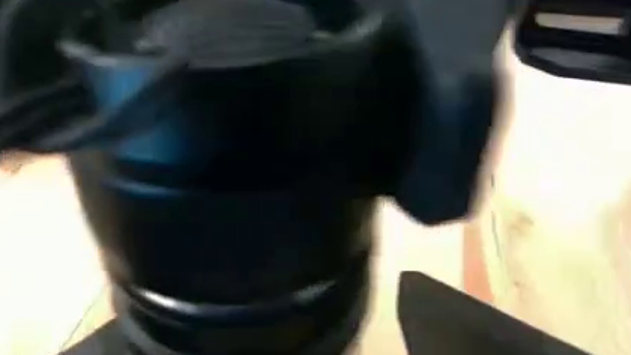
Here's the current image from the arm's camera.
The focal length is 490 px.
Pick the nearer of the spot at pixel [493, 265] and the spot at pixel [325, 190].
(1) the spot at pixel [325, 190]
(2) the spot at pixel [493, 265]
1
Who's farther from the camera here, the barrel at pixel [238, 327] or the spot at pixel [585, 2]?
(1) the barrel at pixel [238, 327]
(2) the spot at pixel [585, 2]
2
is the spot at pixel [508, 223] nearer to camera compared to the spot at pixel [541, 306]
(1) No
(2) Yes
1
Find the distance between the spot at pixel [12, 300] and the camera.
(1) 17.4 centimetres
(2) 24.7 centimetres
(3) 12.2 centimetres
1
